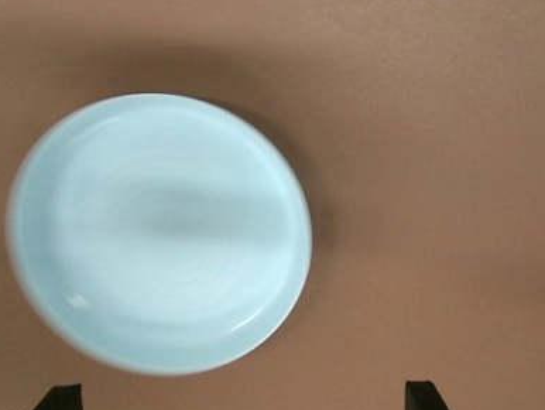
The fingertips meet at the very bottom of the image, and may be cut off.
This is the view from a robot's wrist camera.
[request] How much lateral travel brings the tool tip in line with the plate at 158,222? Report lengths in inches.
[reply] 2.5 inches left
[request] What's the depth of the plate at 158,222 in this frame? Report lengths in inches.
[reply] around 13.5 inches
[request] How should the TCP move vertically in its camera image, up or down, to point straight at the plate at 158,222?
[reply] up
